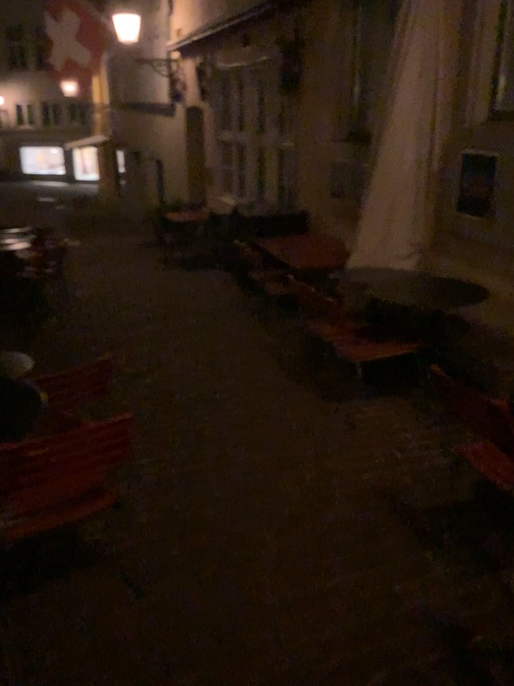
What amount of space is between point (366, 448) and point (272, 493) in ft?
2.16

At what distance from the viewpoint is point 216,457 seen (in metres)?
3.24

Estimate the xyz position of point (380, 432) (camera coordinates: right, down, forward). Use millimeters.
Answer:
(704, 510, 3429)

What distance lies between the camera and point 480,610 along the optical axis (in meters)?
2.04

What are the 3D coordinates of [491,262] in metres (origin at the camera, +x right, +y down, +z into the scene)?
(1.57, -0.54, 4.01)

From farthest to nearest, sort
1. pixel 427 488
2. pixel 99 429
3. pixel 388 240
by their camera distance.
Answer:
pixel 388 240 > pixel 427 488 > pixel 99 429

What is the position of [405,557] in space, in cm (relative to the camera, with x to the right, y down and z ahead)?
(58, 83, 234)

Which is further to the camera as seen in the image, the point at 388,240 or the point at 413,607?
the point at 388,240

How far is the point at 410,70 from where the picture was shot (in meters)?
4.14

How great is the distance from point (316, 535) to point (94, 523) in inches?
37.3

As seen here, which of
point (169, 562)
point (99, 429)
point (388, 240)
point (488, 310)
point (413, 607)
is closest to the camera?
point (99, 429)

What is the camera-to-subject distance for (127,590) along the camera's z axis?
2223mm

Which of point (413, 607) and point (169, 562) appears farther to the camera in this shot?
point (169, 562)

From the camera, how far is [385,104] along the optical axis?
4245 millimetres

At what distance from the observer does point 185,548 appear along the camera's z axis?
97.4 inches

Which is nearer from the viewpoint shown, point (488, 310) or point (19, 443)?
point (19, 443)

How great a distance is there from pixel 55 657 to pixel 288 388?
2509mm

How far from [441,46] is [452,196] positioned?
1022 mm

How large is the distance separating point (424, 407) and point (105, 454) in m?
2.30

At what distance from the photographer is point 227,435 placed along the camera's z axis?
3500 millimetres

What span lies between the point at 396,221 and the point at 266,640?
10.5ft

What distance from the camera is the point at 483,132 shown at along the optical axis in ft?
12.4

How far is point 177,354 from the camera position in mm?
4928
